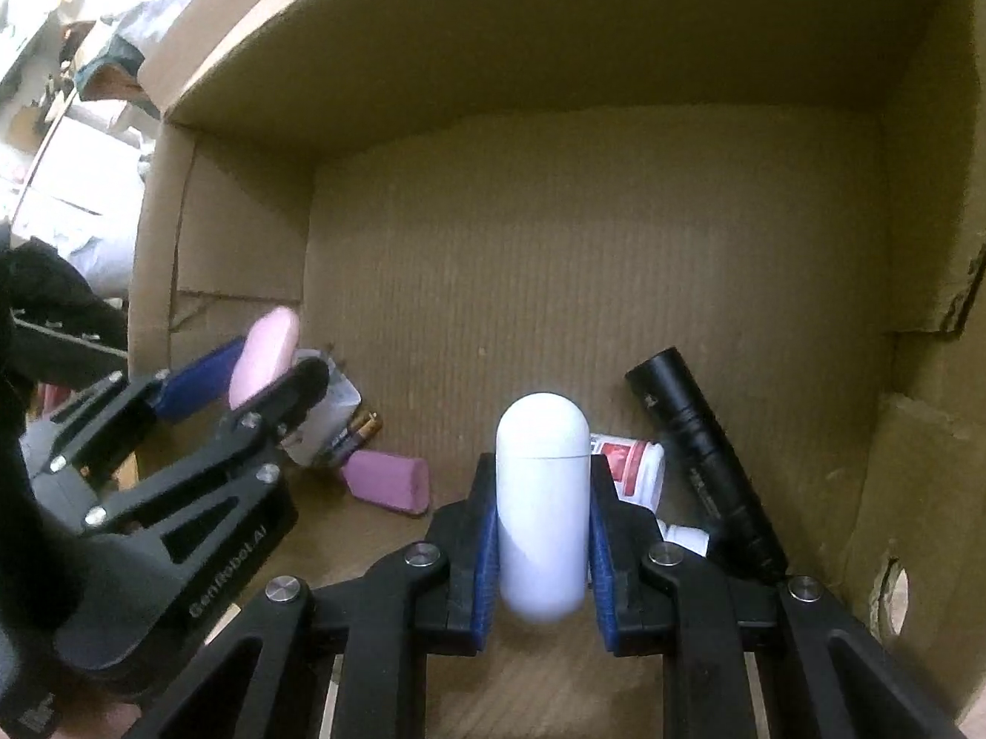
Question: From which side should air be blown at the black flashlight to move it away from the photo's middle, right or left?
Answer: Left

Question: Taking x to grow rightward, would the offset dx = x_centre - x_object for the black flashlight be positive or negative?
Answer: Negative

